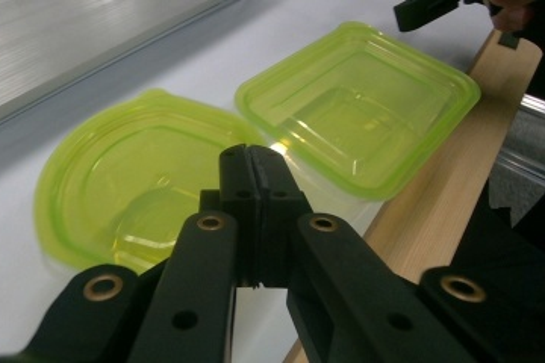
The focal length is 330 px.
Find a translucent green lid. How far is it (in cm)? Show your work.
Position in the image: (361, 102)
Edges: (297, 53), (431, 152)
Apparent span = sqrt((431 - 297)**2 + (152 - 53)**2) = 167 px
True span ~ 14.9 cm
Distance = focal length * true span / apparent span = 330 * 14.9 / 167 = 29.4 cm
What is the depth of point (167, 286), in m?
0.059
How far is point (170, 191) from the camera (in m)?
0.210
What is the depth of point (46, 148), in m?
0.233
